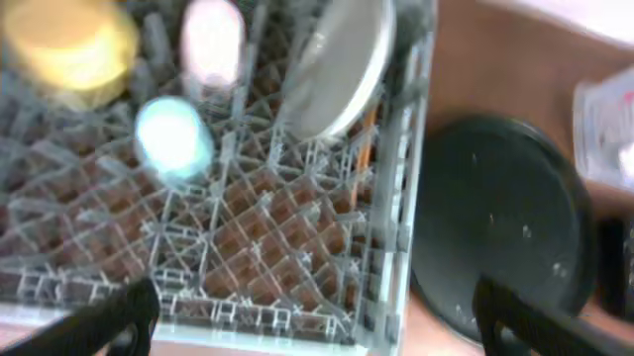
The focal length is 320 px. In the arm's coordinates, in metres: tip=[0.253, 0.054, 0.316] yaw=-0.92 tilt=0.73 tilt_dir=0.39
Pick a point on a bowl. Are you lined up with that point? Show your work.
Bowl: pixel (68, 44)
Spot straight below the gripper: (257, 266)
Error right in the image ≈ -0.197 m
Error up in the image ≈ 0.207 m
Image right, in the arm's axes = (cos(yaw), sin(yaw)) = (cos(-0.92), sin(-0.92)) = (0.606, -0.796)
Image up, in the arm's axes = (-sin(yaw), cos(yaw)) = (0.796, 0.606)
Move = error right × image right + error up × image up = -0.197 × (0.606, -0.796) + 0.207 × (0.796, 0.606) = (0.045, 0.282) m
Target = tip + move = (0.253, 0.054) + (0.045, 0.282) = (0.298, 0.336) m
Length of the move = √(0.045² + 0.282²) = 0.286 m
Lined up (within 0.02 m)? 0.286 ≥ 0.02, so no
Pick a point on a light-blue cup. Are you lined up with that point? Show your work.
Light-blue cup: pixel (174, 137)
Spot straight below the gripper: (257, 266)
Error right in the image ≈ -0.090 m
Error up in the image ≈ 0.118 m
Image right, in the arm's axes = (cos(yaw), sin(yaw)) = (cos(-0.92), sin(-0.92)) = (0.606, -0.796)
Image up, in the arm's axes = (-sin(yaw), cos(yaw)) = (0.796, 0.606)
Move = error right × image right + error up × image up = -0.090 × (0.606, -0.796) + 0.118 × (0.796, 0.606) = (0.039, 0.143) m
Target = tip + move = (0.253, 0.054) + (0.039, 0.143) = (0.292, 0.197) m
Length of the move = √(0.039² + 0.143²) = 0.148 m
Lined up (within 0.02 m)? 0.148 ≥ 0.02, so no
